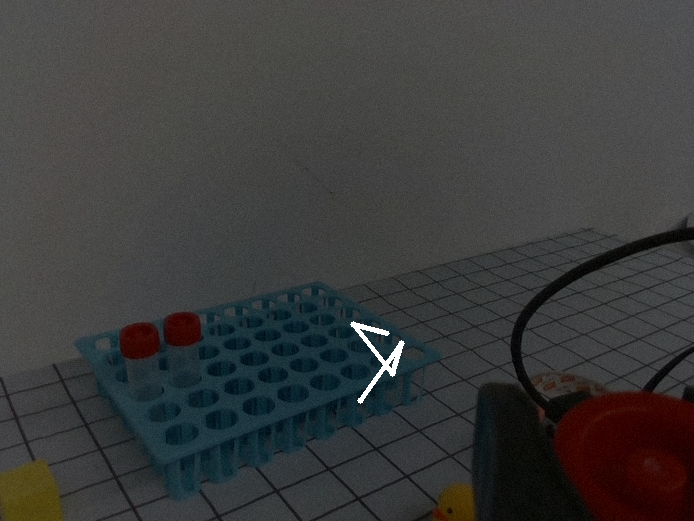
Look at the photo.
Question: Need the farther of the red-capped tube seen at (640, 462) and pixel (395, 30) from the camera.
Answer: Pixel (395, 30).

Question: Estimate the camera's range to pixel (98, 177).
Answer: 64.3cm.

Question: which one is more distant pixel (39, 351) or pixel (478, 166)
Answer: Pixel (478, 166).

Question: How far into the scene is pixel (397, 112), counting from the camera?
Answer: 82.8cm.

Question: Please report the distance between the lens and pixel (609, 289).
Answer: 94.5cm.

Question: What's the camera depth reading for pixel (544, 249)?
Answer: 108.0cm.

